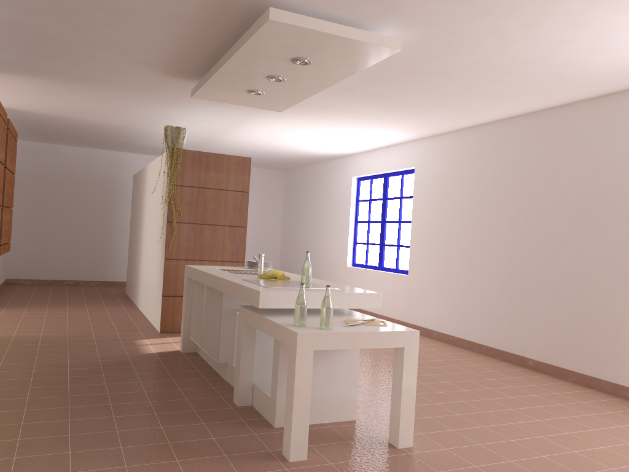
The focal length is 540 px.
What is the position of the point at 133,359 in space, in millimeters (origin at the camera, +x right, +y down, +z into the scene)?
(-1538, 1047, 4632)

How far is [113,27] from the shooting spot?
12.5 ft

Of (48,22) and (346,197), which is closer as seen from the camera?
(48,22)

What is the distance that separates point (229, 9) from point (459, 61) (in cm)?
175

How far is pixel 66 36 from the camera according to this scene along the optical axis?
4035 millimetres

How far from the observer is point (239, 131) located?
738 cm

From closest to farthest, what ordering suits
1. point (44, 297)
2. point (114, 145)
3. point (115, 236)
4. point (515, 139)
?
1. point (515, 139)
2. point (44, 297)
3. point (114, 145)
4. point (115, 236)

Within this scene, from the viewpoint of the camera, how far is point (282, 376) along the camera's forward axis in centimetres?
320

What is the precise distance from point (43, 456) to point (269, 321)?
1.28 meters

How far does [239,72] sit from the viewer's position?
420 cm

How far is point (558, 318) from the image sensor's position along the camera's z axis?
4969 mm

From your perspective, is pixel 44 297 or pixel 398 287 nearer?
pixel 398 287

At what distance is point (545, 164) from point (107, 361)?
14.2ft

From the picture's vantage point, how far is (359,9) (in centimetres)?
325

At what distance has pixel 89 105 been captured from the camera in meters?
6.32

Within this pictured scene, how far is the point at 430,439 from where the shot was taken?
316cm

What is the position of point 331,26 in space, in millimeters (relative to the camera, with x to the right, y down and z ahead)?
(102, -1266, 3286)

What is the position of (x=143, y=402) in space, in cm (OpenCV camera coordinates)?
(-110, 107, 349)

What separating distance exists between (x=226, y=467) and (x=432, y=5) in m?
2.72

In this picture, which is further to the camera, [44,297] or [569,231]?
[44,297]

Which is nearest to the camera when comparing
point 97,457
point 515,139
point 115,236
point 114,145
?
point 97,457

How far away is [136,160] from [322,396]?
8055 millimetres

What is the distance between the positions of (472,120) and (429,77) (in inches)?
63.4
